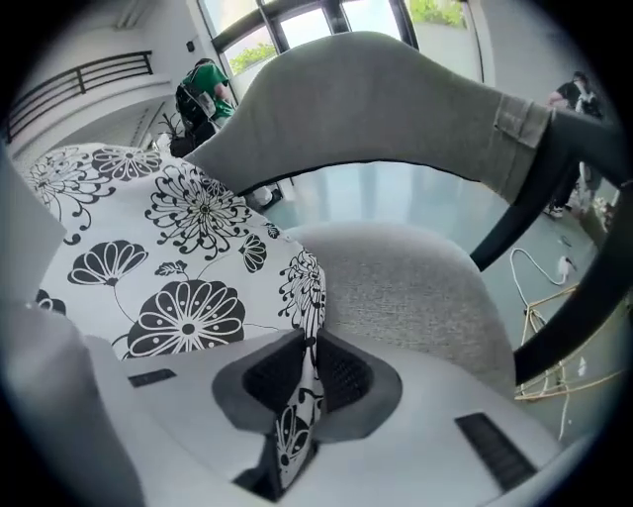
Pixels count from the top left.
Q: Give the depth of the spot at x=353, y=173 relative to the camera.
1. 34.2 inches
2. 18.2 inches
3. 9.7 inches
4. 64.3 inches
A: 4. 64.3 inches
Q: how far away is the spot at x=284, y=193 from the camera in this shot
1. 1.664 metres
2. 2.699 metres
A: 1. 1.664 metres
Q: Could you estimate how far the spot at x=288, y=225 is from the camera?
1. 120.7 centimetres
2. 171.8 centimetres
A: 1. 120.7 centimetres
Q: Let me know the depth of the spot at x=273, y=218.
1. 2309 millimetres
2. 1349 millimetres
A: 2. 1349 millimetres
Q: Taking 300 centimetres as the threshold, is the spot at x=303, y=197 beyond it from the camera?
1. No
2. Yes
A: 1. No
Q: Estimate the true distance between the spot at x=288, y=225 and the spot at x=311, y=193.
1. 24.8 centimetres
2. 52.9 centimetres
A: 2. 52.9 centimetres
